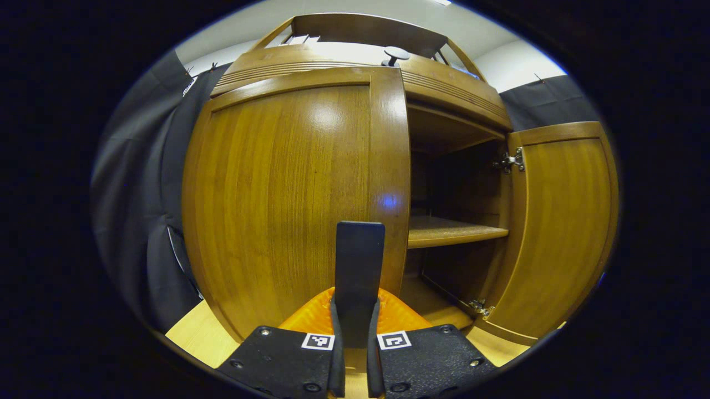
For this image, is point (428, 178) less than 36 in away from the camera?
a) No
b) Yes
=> b
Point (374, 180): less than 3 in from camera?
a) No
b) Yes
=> a
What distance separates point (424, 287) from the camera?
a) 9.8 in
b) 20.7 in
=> b
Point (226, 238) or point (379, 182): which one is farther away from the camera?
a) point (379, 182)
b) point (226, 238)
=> b
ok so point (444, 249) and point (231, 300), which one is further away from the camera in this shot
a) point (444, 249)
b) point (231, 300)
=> a
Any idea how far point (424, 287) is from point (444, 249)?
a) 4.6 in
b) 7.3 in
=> b
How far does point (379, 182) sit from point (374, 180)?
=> 0.2 in.
